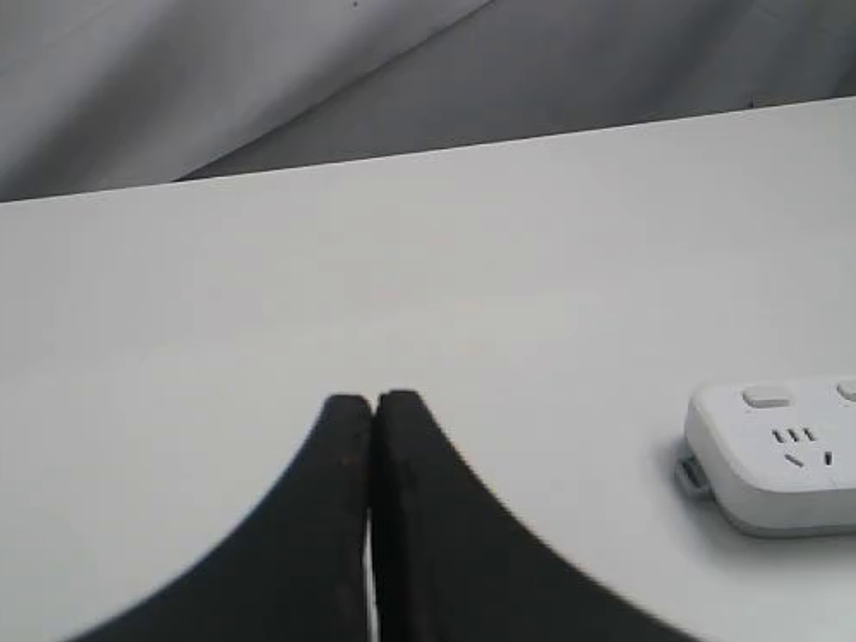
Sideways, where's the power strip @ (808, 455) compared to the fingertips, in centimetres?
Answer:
right by 17.1 cm
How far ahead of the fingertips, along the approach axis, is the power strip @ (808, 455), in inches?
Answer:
7.4 in
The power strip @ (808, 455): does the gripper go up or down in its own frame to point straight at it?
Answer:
down
